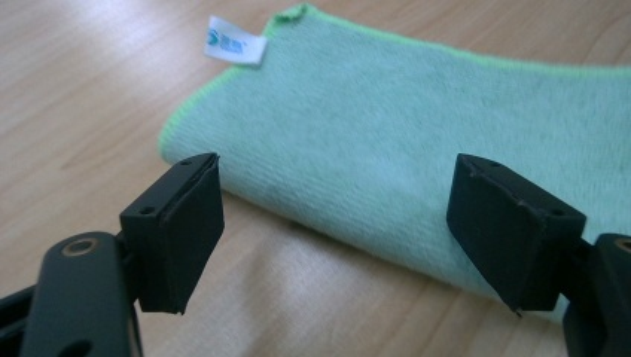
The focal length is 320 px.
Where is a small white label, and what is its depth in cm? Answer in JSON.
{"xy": [232, 46], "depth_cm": 17.0}
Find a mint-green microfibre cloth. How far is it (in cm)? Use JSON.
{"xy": [338, 125], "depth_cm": 14.7}
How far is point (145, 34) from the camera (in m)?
0.20
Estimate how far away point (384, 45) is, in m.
0.17
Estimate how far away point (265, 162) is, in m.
0.13
